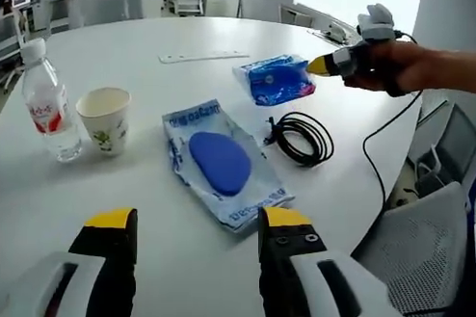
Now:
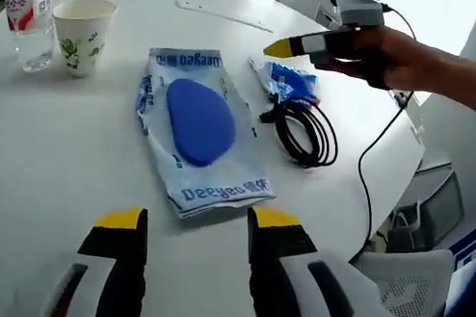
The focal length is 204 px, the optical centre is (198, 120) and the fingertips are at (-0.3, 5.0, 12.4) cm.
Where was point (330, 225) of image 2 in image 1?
[346, 204]
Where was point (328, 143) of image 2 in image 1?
[324, 140]
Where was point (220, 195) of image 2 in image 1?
[255, 209]
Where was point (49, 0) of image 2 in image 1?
[68, 100]
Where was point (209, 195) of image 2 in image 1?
[248, 212]
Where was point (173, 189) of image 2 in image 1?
[223, 216]
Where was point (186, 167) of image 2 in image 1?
[225, 198]
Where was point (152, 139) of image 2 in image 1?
[194, 187]
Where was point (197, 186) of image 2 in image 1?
[238, 208]
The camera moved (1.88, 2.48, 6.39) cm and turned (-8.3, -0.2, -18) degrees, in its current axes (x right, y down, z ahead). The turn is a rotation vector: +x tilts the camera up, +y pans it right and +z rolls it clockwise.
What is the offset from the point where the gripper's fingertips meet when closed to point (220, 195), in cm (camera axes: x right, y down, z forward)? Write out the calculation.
Same point in image 1: (255, 209)
Lens distortion: too large to triangulate
Depth ~ 15.9 cm
Right of the camera ~ 1.8 cm
Down from the camera ~ 6.1 cm
Offset = (right, down, depth) - fingertips = (1.8, 6.1, 15.9) - (-0.3, 5.0, 12.4) = (2.1, 1.1, 3.5) cm
Between the fingers? no
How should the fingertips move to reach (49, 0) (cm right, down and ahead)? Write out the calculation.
Same point in image 1: (68, 100)
Lens distortion: too large to triangulate
Depth ~ 15.1 cm
Right of the camera ~ -16.5 cm
Down from the camera ~ -13.3 cm
Offset = (right, down, depth) - fingertips = (-16.5, -13.3, 15.1) - (-0.3, 5.0, 12.4) = (-16.2, -18.3, 2.7) cm
Between the fingers? no
